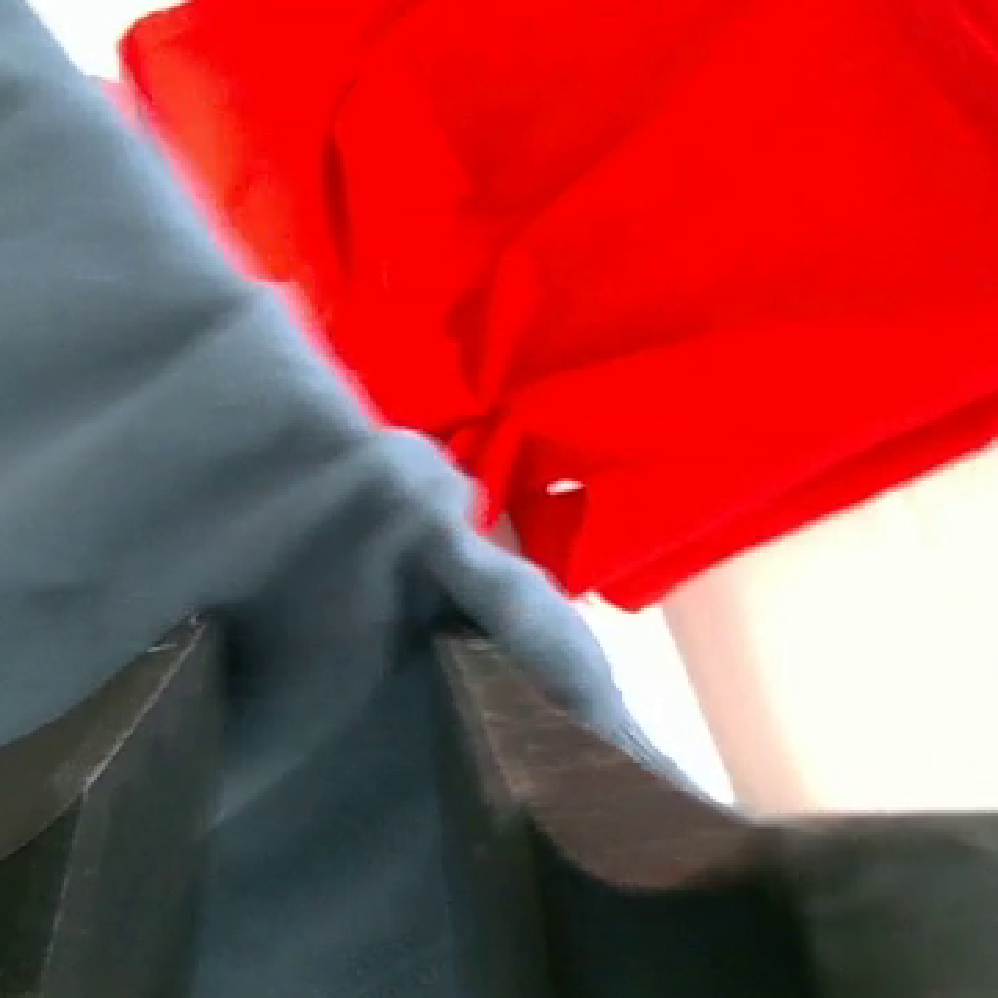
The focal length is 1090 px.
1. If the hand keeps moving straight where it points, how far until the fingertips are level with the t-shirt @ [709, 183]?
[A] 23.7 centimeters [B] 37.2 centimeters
[B]
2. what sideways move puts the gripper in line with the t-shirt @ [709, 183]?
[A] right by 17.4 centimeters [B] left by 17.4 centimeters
[A]
